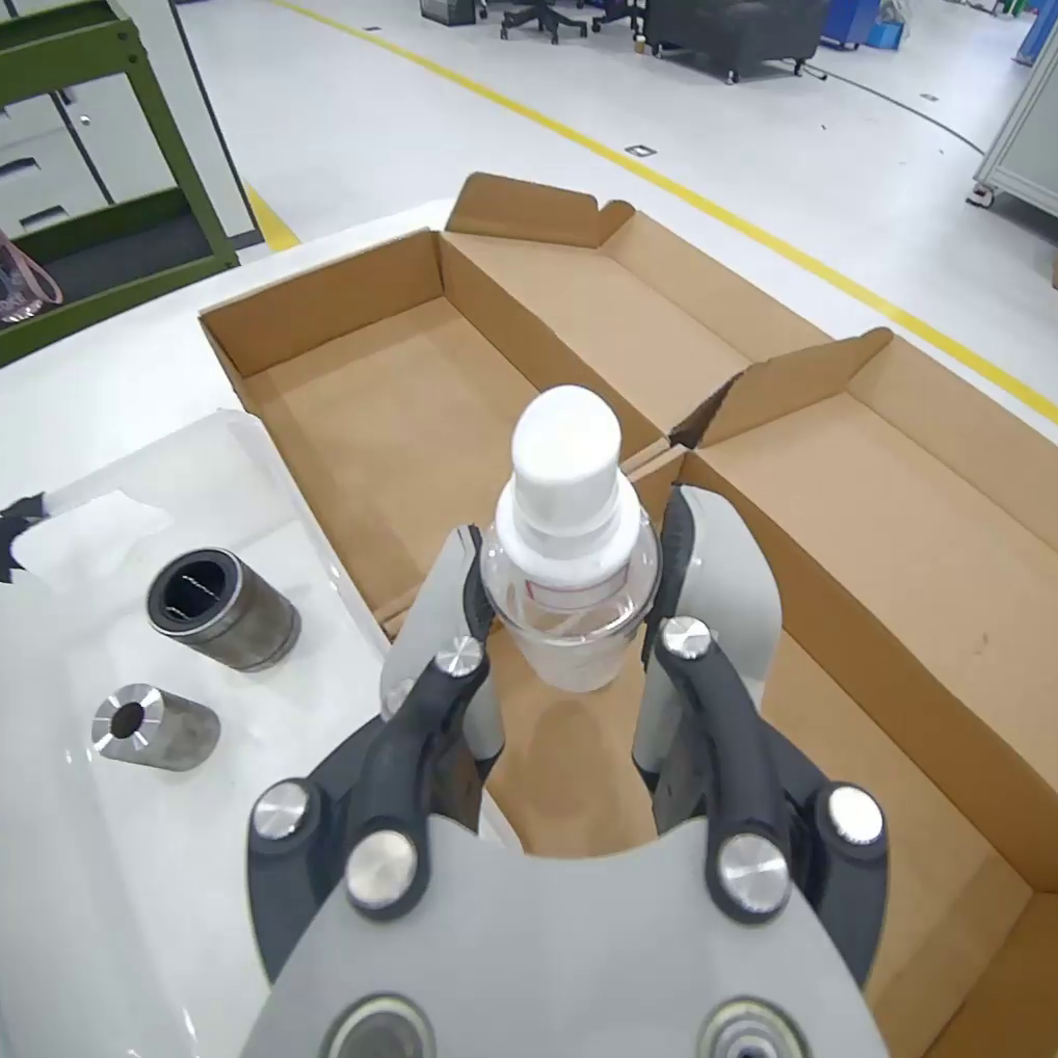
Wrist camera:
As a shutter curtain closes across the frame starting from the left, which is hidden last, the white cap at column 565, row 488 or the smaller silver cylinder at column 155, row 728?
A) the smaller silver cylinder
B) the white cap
B) the white cap
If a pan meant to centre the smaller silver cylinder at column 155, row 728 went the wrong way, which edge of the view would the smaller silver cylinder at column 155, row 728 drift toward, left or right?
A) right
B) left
B) left
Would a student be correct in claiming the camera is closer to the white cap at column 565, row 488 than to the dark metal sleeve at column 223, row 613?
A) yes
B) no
A) yes
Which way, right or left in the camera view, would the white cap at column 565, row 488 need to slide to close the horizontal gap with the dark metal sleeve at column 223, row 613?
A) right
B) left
B) left
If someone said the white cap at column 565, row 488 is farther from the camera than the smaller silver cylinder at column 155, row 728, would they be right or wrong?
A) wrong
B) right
A) wrong
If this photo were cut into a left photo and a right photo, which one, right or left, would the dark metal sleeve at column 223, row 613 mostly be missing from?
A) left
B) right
B) right
